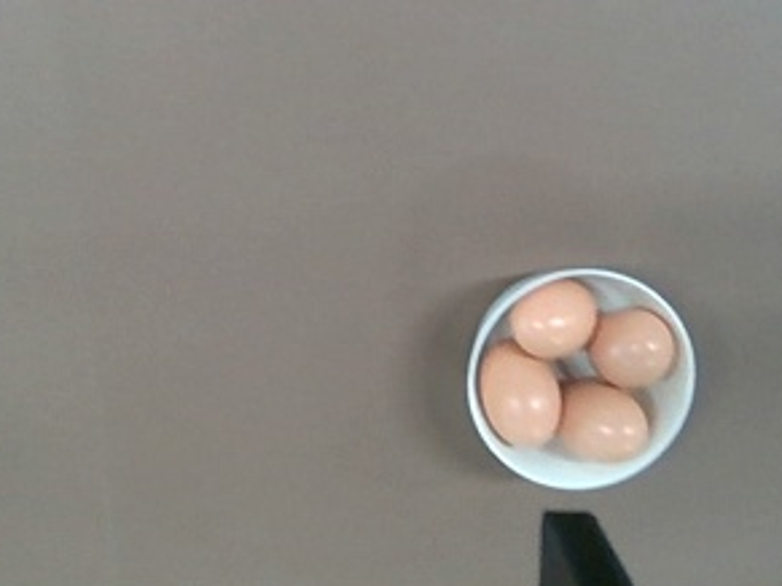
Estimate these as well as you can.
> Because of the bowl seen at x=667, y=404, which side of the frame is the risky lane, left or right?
Right.
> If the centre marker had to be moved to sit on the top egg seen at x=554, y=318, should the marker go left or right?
Right.
